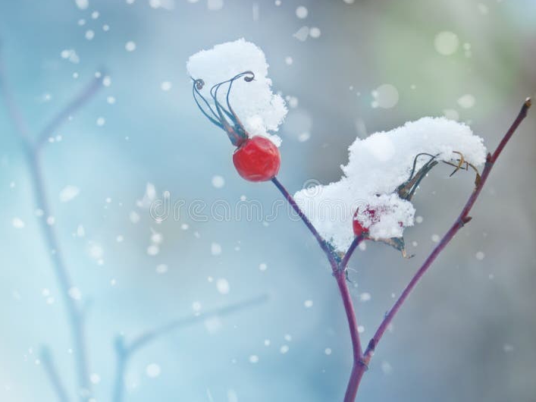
**Can you tell how far the red stem at column 446, row 237 is from the camera (mm)? No need to be exact. Digits only.**
177

**What is the depth value of the snow cap on berry at column 385, row 178 (mm)? No need to be exact. Digits only.**
184

**Where along the depth axis is the thin twig at column 308, row 224, counting from the camera (mm)? No need to be exact. Digits only.**
177

**How far away does the red rose hip berry at column 370, row 216 sit from the point where this was shot (mm)? No need to be exact. Digits only.**
180

**What is the distance between the camera and the spot at pixel column 393, row 197 (mm)? No need to be exact. Digits only.**
181

**Distance of the red stem at column 446, row 237 relative to the thin twig at column 308, row 224 (mm)? No need to be exact. Digits only.**
36

